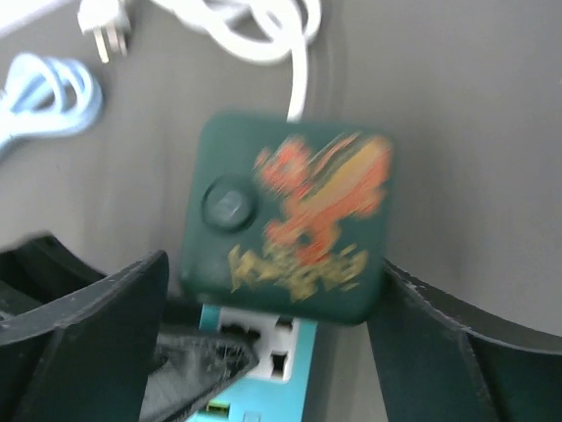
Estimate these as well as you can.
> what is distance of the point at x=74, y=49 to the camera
0.320 m
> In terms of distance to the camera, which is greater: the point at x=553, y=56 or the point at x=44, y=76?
the point at x=44, y=76
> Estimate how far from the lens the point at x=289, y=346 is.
0.164 m
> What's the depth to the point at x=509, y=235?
0.159 m
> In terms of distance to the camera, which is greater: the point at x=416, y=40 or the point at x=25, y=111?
the point at x=25, y=111
